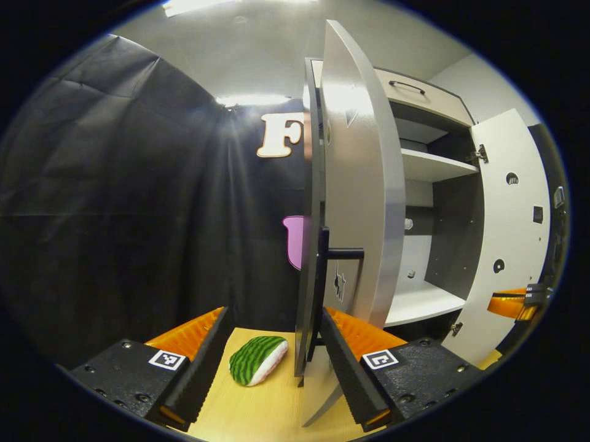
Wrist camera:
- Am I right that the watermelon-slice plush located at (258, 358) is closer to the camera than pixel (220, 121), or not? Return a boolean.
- true
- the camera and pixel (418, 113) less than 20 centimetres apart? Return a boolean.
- false
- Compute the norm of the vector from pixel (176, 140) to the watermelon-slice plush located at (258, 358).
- approximately 82.1 centimetres
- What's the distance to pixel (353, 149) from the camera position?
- approximately 18.5 centimetres
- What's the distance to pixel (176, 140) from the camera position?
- approximately 52.7 centimetres
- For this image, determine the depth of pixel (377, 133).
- approximately 12.4 centimetres
